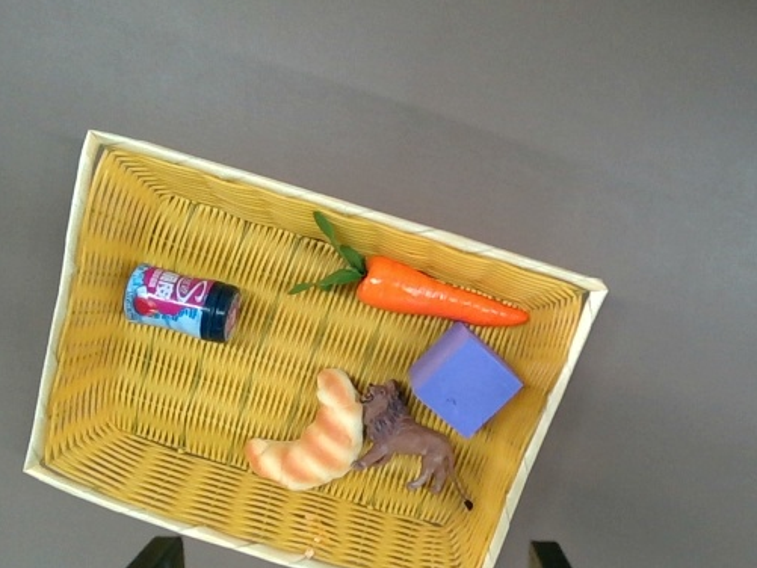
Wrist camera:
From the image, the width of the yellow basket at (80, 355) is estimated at 38.0 centimeters.
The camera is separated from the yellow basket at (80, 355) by 46.7 centimeters.
